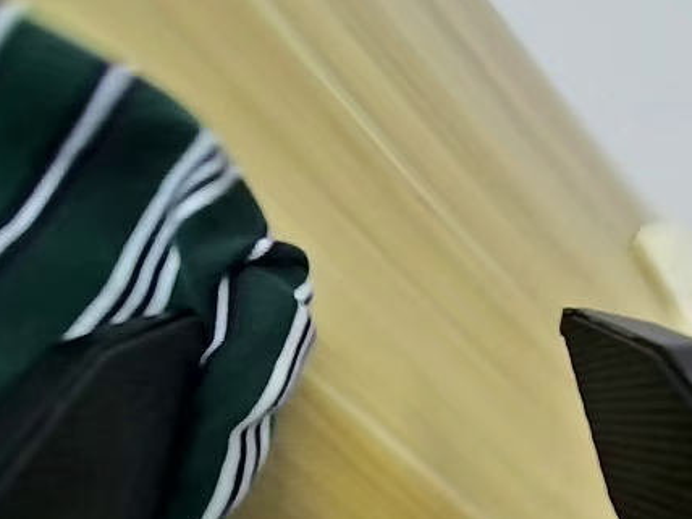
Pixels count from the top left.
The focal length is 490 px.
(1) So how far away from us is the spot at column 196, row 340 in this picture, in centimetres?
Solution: 9 centimetres.
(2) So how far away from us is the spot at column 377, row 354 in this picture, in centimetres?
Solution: 14 centimetres.
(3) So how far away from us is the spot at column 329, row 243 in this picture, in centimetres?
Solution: 15 centimetres.
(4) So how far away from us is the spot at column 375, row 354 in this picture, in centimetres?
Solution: 14 centimetres.
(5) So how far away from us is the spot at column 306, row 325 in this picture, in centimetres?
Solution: 11 centimetres.
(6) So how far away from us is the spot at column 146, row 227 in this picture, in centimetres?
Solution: 10 centimetres.
